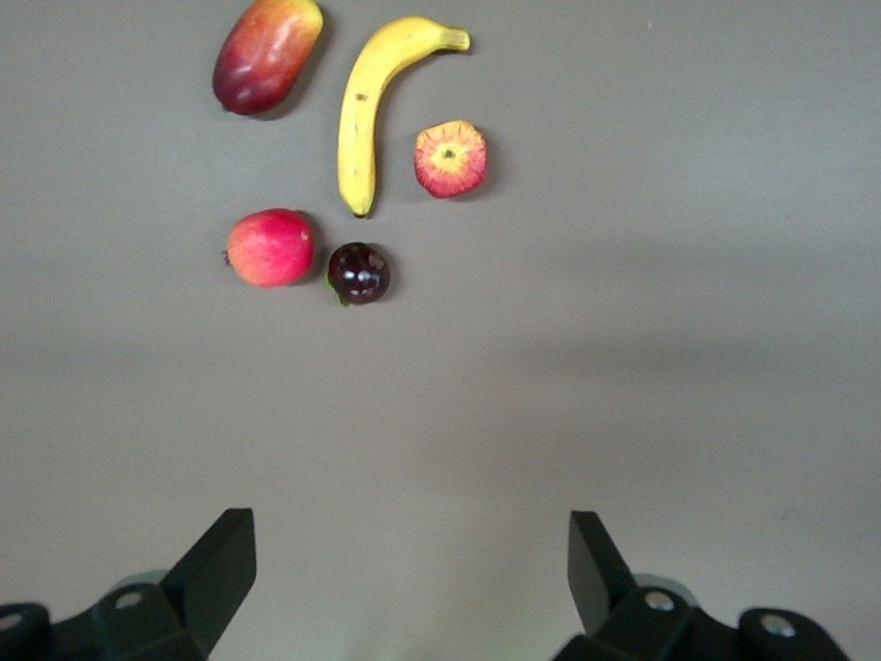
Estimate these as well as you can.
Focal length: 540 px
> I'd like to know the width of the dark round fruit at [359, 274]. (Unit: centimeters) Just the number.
5.9
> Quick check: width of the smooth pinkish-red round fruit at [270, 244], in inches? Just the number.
3.0
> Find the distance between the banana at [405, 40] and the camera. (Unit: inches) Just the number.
18.4
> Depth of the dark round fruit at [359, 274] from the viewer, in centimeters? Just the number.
50.3
